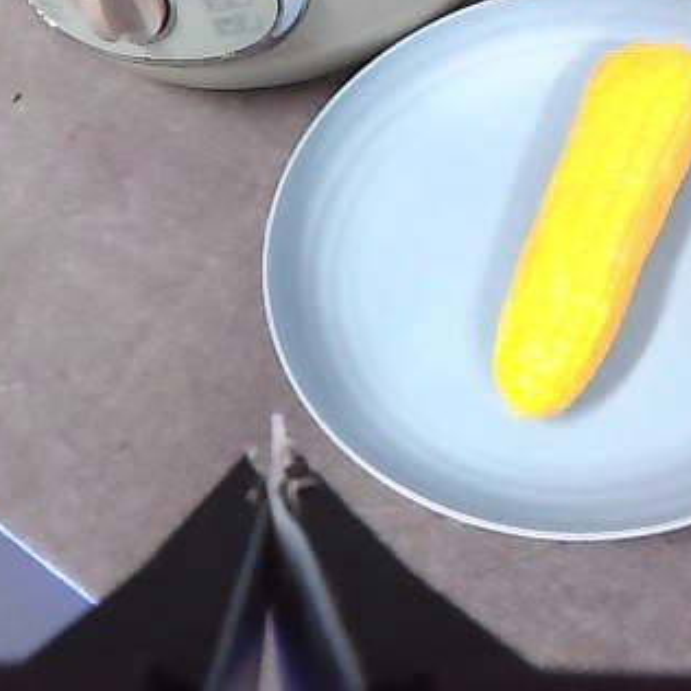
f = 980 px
[request] What's the span of the corn along its longest direction?
a: 130 millimetres
b: 33 millimetres
c: 65 millimetres
[reply] a: 130 millimetres
[request] What's the grasp width for the corn?
a: 35 millimetres
b: 126 millimetres
c: 67 millimetres
d: 237 millimetres
[reply] a: 35 millimetres
[request] What's the distance to the corn from the camera position?
a: 152 millimetres
b: 313 millimetres
[reply] b: 313 millimetres
